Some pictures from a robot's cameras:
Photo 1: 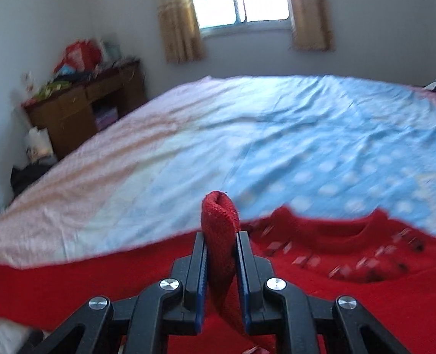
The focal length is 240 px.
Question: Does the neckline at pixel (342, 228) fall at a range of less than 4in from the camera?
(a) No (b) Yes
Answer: a

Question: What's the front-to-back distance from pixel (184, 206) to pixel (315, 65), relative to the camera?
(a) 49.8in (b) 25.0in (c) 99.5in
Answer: a

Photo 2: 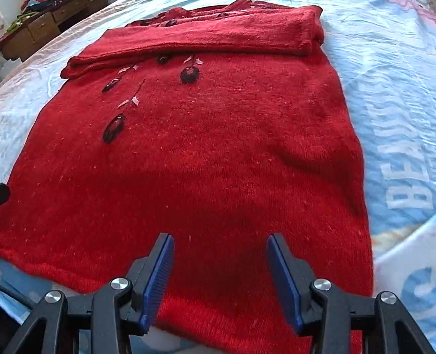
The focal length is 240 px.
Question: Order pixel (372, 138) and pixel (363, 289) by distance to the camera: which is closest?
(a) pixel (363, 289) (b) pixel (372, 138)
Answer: a

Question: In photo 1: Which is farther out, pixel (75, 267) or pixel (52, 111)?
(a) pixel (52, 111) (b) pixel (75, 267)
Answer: a

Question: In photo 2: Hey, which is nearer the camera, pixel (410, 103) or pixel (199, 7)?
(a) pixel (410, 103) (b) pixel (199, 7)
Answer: a

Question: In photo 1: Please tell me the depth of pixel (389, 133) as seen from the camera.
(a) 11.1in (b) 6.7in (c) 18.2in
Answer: c

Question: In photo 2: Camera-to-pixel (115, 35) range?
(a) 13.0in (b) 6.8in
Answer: a

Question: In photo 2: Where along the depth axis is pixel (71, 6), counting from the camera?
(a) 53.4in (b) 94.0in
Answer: a

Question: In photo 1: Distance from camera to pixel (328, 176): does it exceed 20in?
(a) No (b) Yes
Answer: a

